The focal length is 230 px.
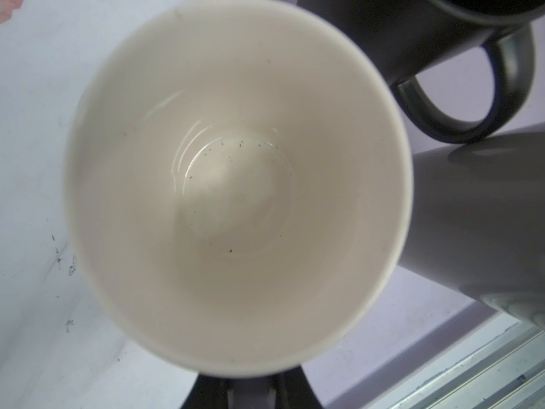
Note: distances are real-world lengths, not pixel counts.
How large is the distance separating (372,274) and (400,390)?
19.3 centimetres

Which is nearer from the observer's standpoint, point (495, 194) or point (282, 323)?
point (282, 323)

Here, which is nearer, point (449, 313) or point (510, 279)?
point (510, 279)

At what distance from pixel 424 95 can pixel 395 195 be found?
10.5 centimetres

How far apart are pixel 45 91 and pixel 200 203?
12.6 cm

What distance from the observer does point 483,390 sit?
0.691 ft

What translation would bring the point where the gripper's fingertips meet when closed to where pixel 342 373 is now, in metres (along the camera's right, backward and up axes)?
(0.061, -0.086, -0.071)

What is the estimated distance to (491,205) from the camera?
0.316ft

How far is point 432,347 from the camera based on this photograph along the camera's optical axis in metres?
0.19

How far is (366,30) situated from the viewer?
0.09 m

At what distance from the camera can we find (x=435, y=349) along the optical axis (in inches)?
7.34

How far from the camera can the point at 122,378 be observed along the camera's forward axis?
0.498ft

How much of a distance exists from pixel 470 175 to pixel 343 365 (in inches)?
5.88

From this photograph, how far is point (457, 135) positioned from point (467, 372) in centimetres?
19.4

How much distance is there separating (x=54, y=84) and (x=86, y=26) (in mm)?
42

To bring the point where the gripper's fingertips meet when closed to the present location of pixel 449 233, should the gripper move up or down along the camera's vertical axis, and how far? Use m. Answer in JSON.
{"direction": "up", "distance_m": 0.036}

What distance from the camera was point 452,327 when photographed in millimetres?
193

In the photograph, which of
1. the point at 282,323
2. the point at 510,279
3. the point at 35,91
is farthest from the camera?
the point at 35,91

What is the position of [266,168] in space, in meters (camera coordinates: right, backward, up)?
(-0.004, -0.139, 0.021)

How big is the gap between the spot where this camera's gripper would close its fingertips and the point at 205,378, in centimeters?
3.5

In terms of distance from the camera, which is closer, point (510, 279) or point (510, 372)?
point (510, 279)

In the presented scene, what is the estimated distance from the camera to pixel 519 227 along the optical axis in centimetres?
8.7

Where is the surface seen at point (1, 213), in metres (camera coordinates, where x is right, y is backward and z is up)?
(-0.177, -0.133, -0.006)

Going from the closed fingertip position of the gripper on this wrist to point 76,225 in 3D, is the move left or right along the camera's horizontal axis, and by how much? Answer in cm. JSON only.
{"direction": "left", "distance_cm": 3.9}

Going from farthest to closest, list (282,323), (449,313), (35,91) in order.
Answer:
(449,313), (35,91), (282,323)

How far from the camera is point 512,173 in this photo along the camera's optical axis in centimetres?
9.3

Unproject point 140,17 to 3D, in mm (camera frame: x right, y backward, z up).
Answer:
(-90, -145, 119)
